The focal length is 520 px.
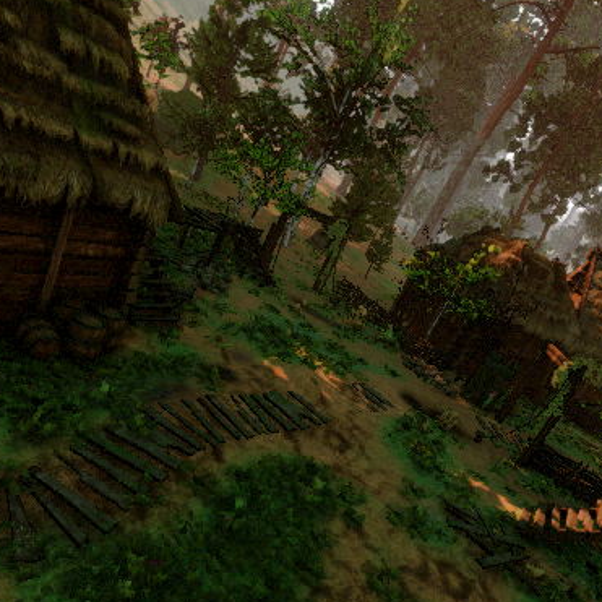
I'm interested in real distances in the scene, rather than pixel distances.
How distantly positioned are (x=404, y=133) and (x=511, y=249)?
37.8 feet

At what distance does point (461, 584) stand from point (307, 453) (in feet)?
13.6

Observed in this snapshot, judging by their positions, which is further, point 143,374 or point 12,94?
point 143,374

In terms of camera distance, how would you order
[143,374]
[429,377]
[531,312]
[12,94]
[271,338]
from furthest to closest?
1. [531,312]
2. [429,377]
3. [271,338]
4. [143,374]
5. [12,94]

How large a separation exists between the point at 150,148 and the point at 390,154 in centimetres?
2366

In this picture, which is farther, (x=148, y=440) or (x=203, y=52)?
(x=203, y=52)

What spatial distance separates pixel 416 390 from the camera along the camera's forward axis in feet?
61.6

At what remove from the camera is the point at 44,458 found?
7.80 meters

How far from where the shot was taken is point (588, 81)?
5596cm

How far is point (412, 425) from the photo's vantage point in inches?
577

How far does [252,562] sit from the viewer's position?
296 inches

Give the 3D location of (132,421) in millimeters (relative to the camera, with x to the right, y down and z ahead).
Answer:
(-3099, 2269, 9412)

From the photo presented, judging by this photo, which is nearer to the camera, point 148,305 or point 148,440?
point 148,440

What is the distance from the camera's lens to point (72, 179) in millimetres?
9723

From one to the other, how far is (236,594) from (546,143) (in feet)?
207

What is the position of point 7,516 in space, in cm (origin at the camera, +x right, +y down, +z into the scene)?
(-384, 285, 653)

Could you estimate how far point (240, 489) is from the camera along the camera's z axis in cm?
912

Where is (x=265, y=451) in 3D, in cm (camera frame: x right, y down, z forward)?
(-75, 325, 1065)

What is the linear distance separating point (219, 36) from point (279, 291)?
75.0 feet

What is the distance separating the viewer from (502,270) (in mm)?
22506

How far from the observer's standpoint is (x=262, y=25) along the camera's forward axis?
3854 centimetres

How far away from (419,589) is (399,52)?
2960 centimetres

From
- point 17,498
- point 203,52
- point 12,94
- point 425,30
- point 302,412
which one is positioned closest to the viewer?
point 17,498
